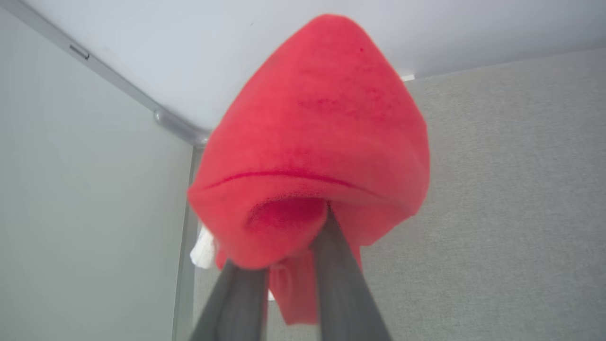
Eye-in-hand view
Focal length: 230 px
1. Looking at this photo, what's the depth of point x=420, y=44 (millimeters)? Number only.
485
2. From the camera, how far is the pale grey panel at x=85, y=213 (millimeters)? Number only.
412
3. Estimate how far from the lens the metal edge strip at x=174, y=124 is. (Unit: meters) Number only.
0.665
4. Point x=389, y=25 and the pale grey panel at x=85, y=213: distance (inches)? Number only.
26.6
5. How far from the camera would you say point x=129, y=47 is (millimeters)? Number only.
452
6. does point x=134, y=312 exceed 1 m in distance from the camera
No.
